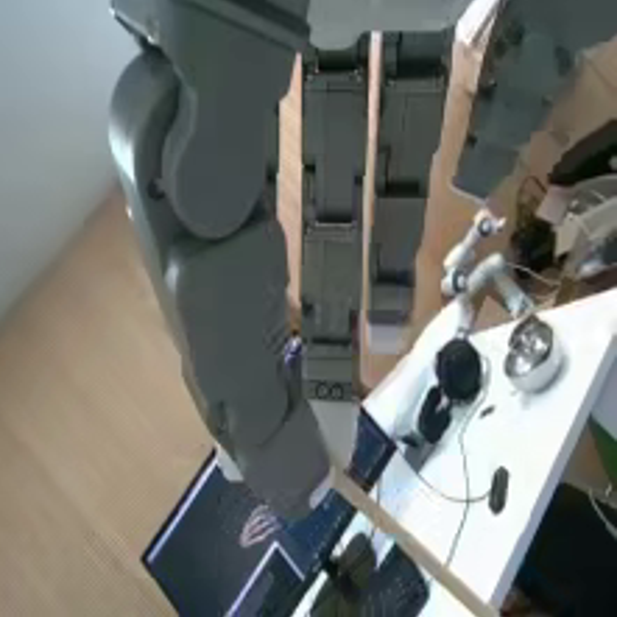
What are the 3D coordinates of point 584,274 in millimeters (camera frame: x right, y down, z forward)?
(1416, -129, 1932)

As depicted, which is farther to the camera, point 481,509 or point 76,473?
point 76,473

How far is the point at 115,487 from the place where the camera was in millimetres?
2424

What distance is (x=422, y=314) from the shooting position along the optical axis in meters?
2.71

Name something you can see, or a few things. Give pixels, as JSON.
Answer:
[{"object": "thin wooden chopstick", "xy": [411, 545]}]

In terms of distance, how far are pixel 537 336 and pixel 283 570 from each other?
0.67 m

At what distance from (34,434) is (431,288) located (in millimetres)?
2739

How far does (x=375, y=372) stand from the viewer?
8.284 ft

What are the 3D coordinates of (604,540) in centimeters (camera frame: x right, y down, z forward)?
(60.5, 35.7, 77.3)

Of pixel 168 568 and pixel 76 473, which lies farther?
pixel 76 473

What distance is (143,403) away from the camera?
2519 mm

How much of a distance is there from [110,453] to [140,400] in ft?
1.00

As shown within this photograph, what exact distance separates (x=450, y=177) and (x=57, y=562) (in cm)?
340.3

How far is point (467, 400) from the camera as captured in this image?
3.033 feet

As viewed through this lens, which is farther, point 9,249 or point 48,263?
point 48,263

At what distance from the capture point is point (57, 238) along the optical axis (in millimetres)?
2477

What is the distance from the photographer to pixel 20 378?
8.073 feet

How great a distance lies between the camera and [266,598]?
864 mm
